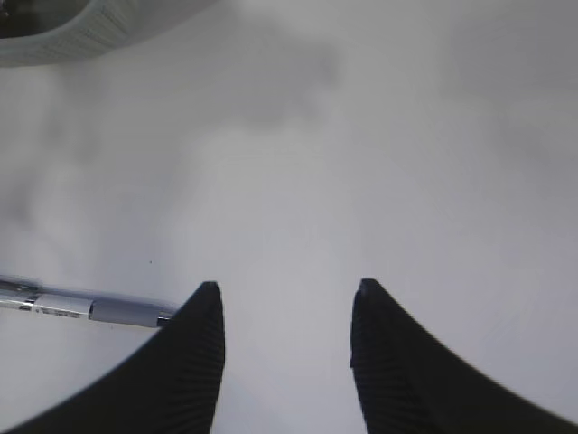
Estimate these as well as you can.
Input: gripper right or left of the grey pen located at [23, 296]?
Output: Right.
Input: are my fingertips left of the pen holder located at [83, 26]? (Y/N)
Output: N.
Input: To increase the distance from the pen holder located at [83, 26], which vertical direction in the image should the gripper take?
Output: Down.
